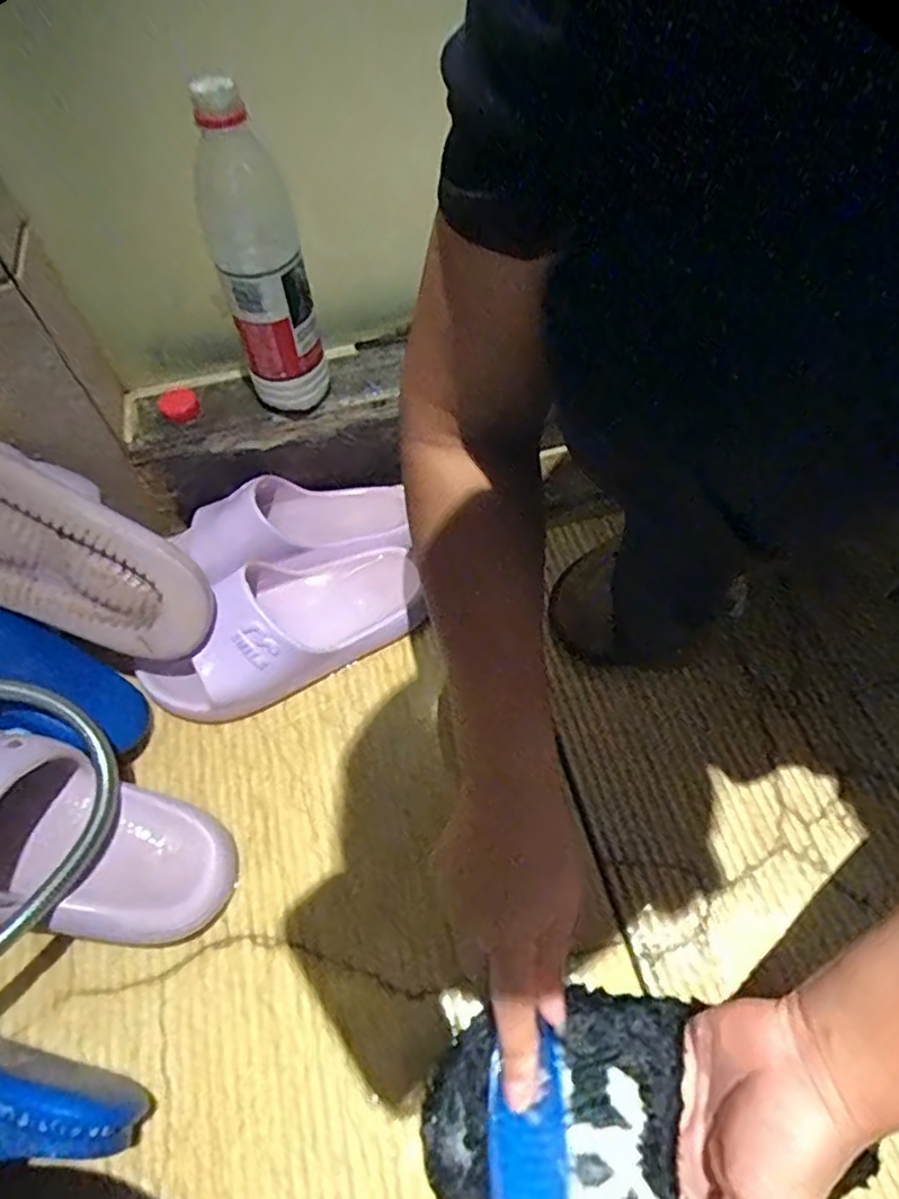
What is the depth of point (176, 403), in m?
0.557
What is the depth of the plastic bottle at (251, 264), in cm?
47.9
